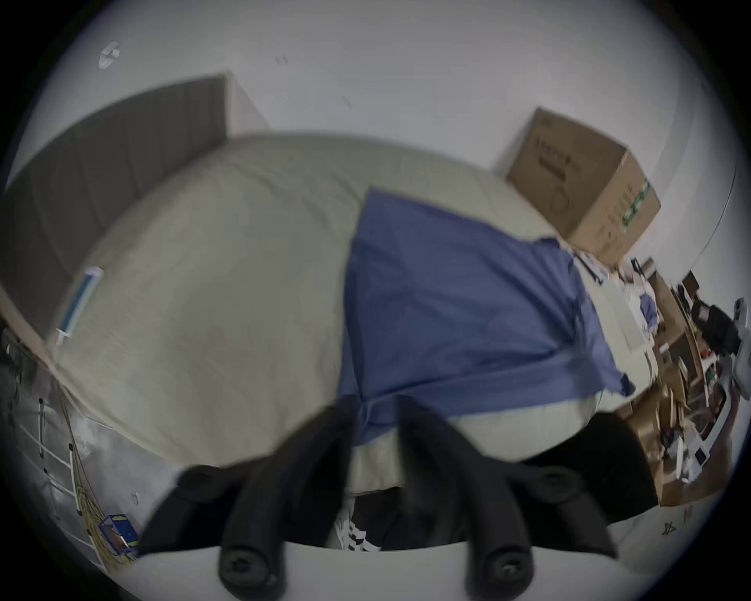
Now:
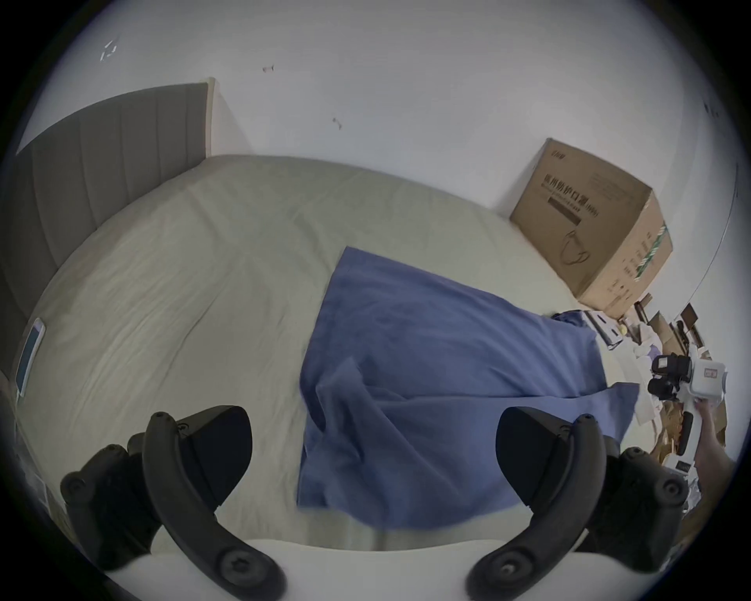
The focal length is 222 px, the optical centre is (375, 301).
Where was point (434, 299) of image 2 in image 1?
[436, 219]
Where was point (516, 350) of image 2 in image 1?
[500, 255]
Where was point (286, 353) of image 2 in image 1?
[340, 243]
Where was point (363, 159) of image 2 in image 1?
[371, 130]
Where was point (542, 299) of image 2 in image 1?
[528, 234]
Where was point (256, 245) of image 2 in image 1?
[303, 189]
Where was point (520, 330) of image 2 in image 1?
[504, 245]
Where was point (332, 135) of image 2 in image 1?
[342, 111]
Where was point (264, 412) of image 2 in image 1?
[330, 272]
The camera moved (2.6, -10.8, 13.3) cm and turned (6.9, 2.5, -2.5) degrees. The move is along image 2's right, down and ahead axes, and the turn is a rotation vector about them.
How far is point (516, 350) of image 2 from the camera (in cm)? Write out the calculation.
Same point in image 1: (500, 255)
Lens distortion: too large to triangulate
Depth ≈ 28.8 cm
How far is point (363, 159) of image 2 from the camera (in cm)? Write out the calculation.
Same point in image 1: (371, 130)
Lens distortion: too large to triangulate
Depth ≈ 80.6 cm
